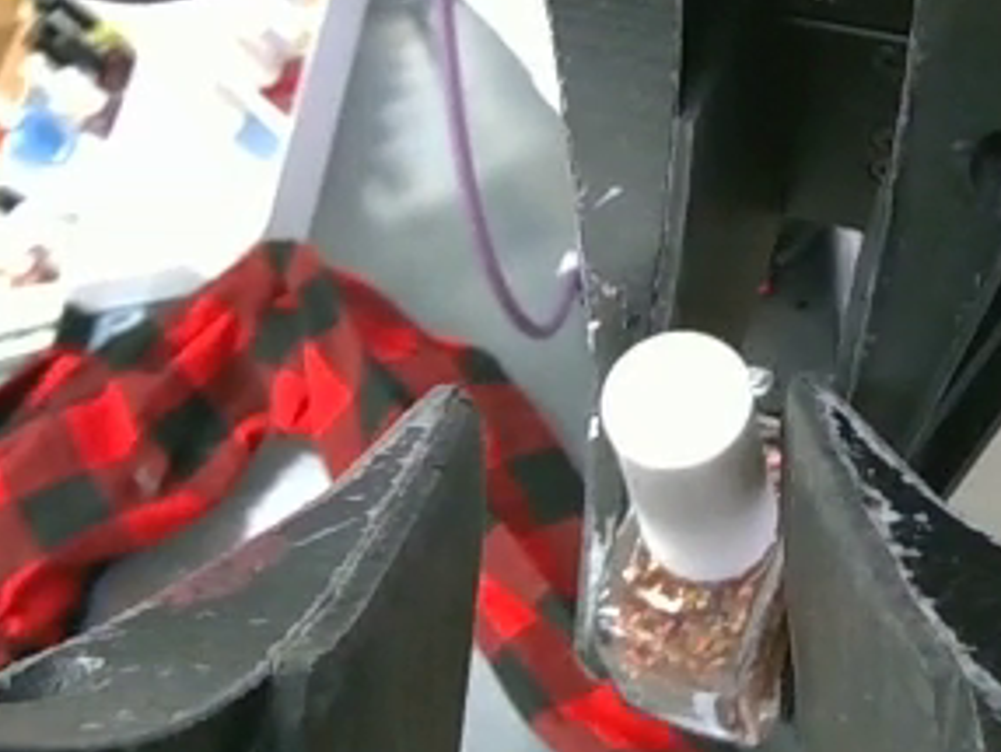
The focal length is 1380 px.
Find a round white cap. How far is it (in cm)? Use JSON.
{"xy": [680, 424], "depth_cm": 13.5}
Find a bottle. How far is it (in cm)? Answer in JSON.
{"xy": [687, 610], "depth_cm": 16.1}
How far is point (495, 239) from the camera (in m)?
0.746
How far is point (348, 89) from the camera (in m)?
0.873
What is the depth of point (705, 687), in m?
0.166
